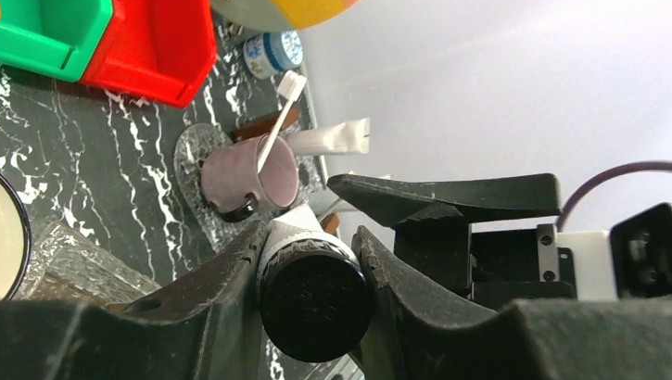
depth to point (x=602, y=357) (mm): 32
point (x=164, y=107) observed depth (mm): 433
sensor-to-point (x=410, y=209) distance (mm): 228
depth to point (x=19, y=76) (mm): 300
camera-to-point (x=346, y=261) distance (mm): 100
point (x=629, y=178) compared to point (x=416, y=286), nearer: point (x=416, y=286)
